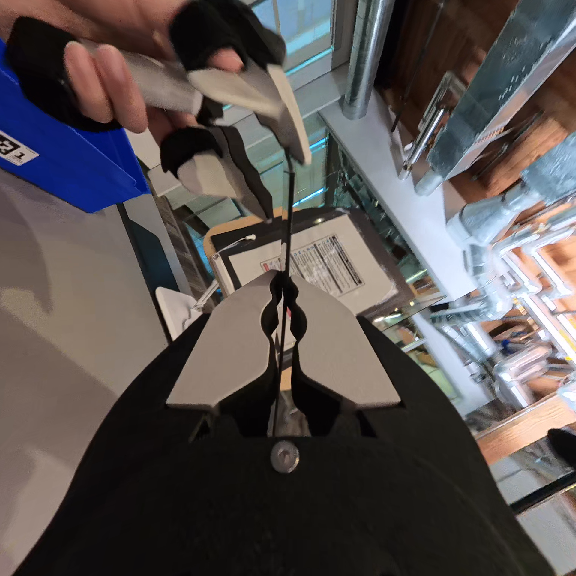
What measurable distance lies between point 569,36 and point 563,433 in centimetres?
211.9

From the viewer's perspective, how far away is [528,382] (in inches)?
111.78

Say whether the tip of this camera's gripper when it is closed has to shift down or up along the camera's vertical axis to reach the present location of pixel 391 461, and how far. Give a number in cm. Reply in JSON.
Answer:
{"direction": "down", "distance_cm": 4.2}

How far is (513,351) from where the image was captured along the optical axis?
2.972 meters

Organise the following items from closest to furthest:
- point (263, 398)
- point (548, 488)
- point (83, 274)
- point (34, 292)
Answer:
point (263, 398) → point (34, 292) → point (83, 274) → point (548, 488)

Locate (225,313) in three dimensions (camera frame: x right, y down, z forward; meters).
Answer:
(-0.025, 0.010, 0.097)

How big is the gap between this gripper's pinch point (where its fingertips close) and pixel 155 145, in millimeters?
3643

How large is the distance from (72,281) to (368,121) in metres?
3.754

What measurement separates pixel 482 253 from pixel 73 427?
10.151ft

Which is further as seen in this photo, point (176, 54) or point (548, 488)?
point (548, 488)

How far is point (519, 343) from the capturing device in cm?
286.3

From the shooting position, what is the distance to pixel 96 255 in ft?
1.183

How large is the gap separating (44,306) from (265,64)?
0.304m

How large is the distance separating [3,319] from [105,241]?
0.720 ft

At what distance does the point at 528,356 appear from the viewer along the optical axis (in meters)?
2.573

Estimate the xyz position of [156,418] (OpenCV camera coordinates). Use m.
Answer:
(-0.033, 0.033, 0.061)

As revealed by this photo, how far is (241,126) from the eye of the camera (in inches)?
122.11

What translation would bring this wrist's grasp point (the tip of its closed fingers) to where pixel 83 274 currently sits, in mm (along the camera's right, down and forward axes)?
(-269, -11, 175)

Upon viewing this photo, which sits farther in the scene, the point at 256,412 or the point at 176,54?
the point at 176,54

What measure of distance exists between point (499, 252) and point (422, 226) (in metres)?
0.772

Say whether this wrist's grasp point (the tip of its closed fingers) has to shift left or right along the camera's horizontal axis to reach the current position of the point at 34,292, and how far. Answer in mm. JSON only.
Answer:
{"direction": "left", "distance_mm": 259}

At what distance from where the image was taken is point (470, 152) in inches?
80.63

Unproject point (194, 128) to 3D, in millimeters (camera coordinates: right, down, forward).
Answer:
(-70, -120, 181)

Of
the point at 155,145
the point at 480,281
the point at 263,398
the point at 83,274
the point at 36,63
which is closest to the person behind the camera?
the point at 263,398

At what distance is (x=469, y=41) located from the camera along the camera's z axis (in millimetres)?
2204

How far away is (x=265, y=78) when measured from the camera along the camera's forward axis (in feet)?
0.447

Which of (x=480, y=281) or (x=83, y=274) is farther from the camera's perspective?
(x=480, y=281)
